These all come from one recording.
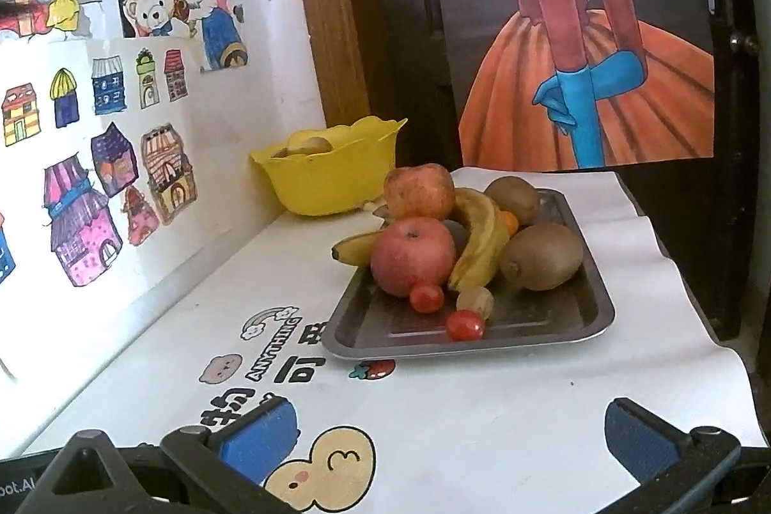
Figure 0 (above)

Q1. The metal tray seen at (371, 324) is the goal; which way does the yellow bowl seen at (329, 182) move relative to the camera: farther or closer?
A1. closer

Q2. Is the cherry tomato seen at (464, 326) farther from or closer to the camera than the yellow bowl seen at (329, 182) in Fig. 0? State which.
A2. closer

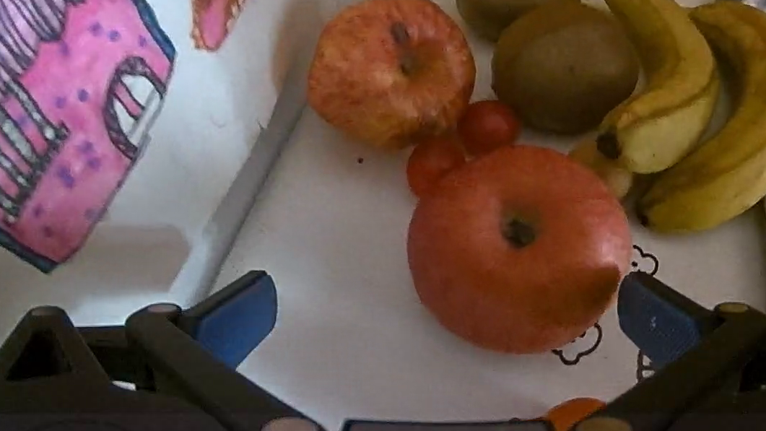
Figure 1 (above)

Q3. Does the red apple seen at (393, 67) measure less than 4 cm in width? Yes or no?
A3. no

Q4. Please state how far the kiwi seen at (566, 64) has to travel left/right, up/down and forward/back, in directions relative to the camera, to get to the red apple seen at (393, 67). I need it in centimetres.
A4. 6.8 cm left, then 0.5 cm down, then 2.1 cm back

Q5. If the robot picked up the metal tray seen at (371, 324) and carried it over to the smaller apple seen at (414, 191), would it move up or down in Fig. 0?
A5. up

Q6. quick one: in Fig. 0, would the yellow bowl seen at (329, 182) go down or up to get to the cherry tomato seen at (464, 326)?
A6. down

